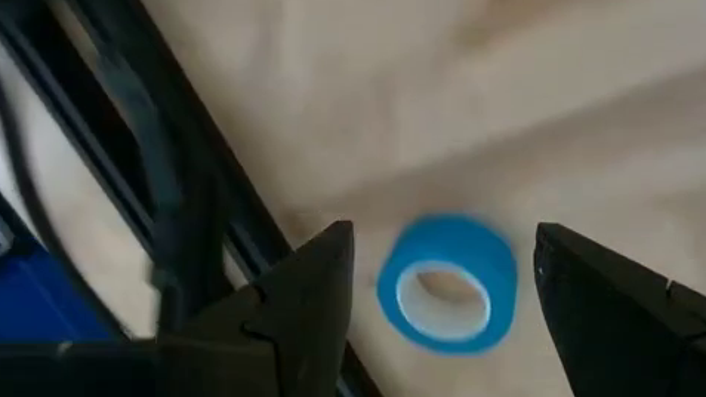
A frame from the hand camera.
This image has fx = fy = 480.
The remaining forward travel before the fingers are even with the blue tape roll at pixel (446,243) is nine centimetres.
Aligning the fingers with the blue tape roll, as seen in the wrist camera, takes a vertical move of six centimetres down.
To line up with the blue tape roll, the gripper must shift right.
